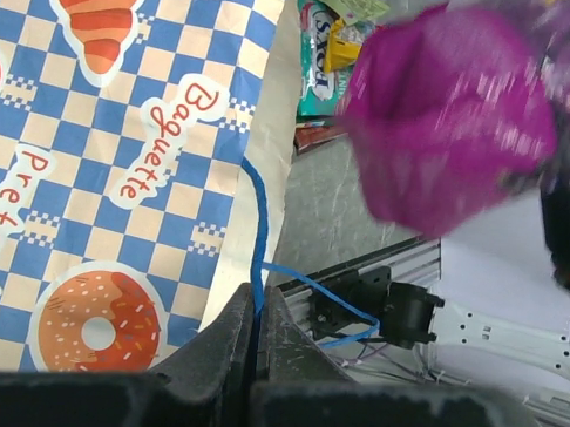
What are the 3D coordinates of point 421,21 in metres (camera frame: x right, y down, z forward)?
(0.053, -0.074, 0.181)

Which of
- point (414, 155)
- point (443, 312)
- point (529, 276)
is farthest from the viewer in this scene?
point (529, 276)

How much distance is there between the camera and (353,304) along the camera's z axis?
69.6 cm

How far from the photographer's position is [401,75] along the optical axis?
188 mm

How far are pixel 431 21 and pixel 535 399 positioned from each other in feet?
2.810

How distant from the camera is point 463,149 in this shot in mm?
188

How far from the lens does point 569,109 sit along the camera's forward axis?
0.598 ft

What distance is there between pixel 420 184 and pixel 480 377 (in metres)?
0.817

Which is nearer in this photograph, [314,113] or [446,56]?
[446,56]

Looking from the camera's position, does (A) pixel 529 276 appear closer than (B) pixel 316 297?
No

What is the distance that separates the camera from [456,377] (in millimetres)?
919

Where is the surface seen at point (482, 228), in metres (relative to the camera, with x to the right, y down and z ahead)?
(0.372, 0.028, 0.863)

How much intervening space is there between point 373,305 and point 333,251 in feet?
0.335

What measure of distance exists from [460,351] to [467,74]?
2.849ft

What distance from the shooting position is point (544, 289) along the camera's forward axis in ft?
2.622

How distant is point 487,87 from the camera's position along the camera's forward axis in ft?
0.564

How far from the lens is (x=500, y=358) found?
2.839 feet

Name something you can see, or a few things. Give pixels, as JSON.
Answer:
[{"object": "blue cord handle", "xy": [262, 236]}]
